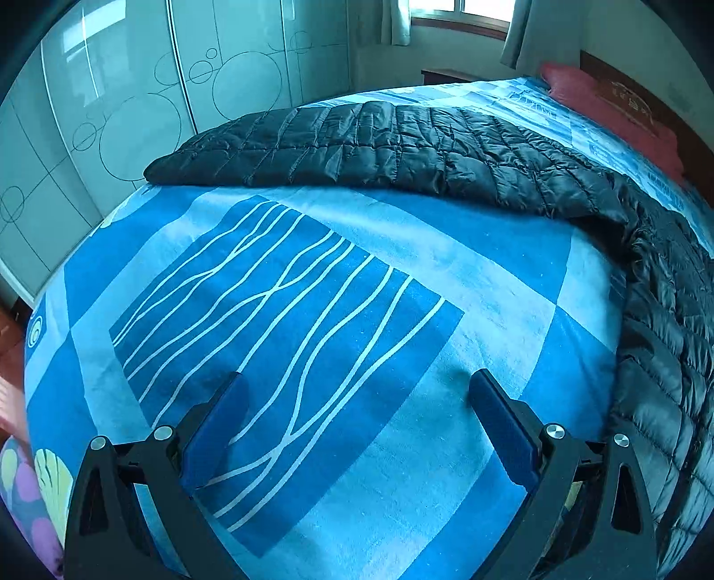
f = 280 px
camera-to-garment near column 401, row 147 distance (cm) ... 20
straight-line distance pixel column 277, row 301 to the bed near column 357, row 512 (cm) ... 10
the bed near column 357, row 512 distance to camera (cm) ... 8
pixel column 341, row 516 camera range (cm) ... 8
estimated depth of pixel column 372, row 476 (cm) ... 9
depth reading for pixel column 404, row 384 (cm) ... 11
